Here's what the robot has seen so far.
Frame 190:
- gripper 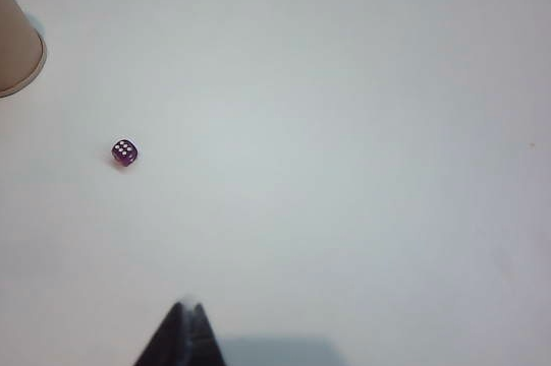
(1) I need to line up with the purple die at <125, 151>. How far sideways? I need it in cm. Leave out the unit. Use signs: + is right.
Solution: -6.1
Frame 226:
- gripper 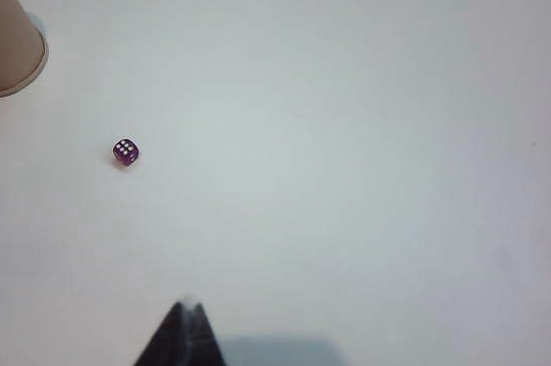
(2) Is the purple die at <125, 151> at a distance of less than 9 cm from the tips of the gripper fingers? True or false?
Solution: false
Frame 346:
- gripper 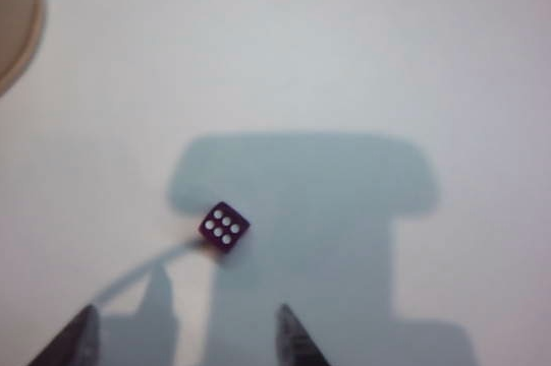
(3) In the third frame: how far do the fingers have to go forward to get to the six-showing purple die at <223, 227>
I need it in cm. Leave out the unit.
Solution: 3.9
